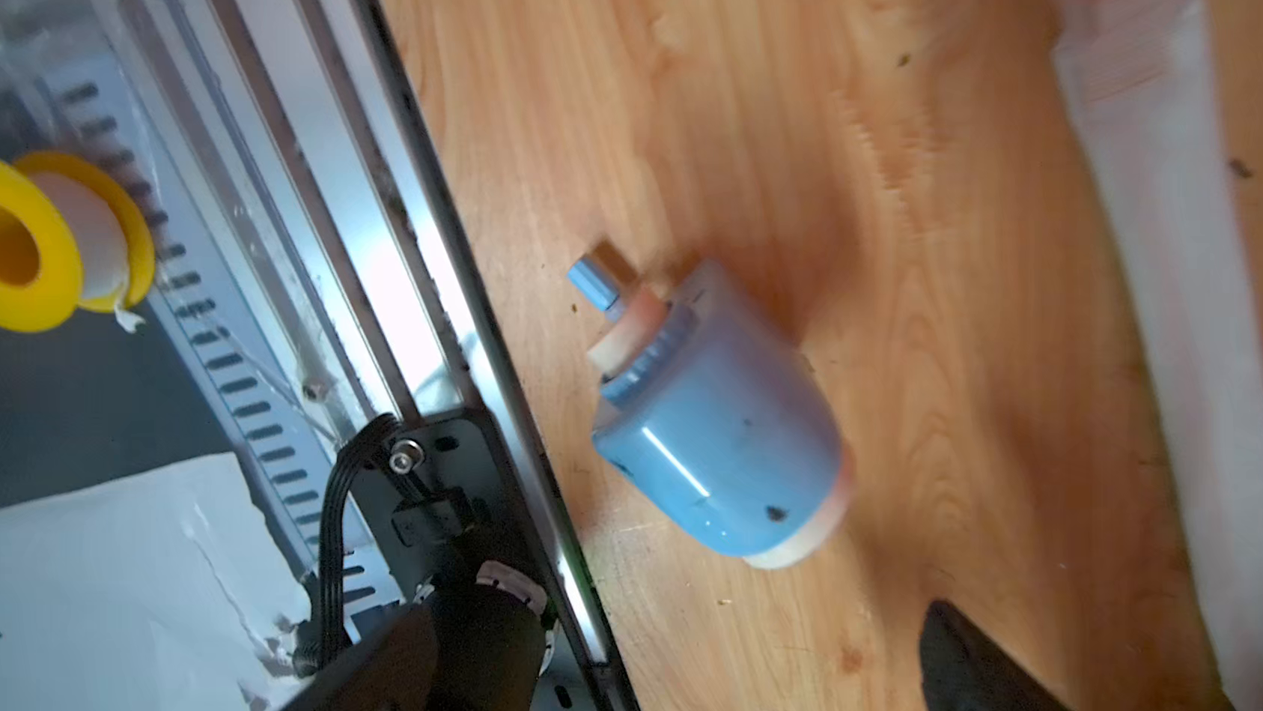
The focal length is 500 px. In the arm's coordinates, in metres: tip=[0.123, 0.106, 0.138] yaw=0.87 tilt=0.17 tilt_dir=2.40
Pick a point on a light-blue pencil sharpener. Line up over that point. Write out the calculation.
Light-blue pencil sharpener: at (716, 425)
Going straight down, the gripper lands at: (665, 502)
Offset right in the image ≈ 0.013 m
Offset up in the image ≈ 0.020 m
Image right, in the arm's axes = (cos(yaw), sin(yaw)) = (cos(0.87), sin(0.87)) = (0.645, 0.764)
Image up, in the arm's axes = (-sin(yaw), cos(yaw)) = (-0.764, 0.645)
Move = offset right × image right + offset up × image up = 0.013 × (0.645, 0.764) + 0.020 × (-0.764, 0.645) = (-0.007, 0.023) m
New position = tip + move = (0.123, 0.106) + (-0.007, 0.023) = (0.116, 0.129) m
Length of the move = √((-0.007)² + 0.023²) = 0.024 m
Lined up before the move (within 0.02 m)? 0.024 ≥ 0.02, so no
